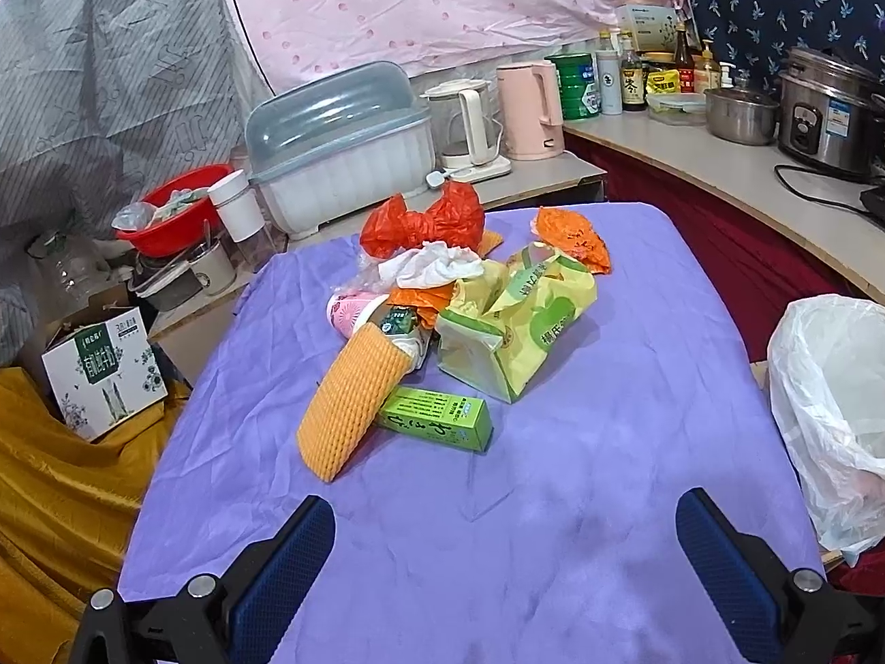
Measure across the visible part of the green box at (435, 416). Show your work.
Actual span ≈ 4.3 cm
Edge pixels: (430, 441), (442, 392)
Apparent span = √((442 − 430)² + (441 − 392)²) = 50 px
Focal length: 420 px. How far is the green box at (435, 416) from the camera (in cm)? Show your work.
Depth = focal length × actual span / apparent span = 420 × 4.3 / 50 = 36.1 cm
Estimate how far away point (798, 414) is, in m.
0.286
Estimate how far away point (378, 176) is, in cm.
77.6
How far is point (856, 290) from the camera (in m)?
0.403
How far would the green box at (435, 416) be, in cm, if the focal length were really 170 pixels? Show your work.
Depth = focal length × actual span / apparent span = 170 × 4.3 / 50 = 14.6 cm
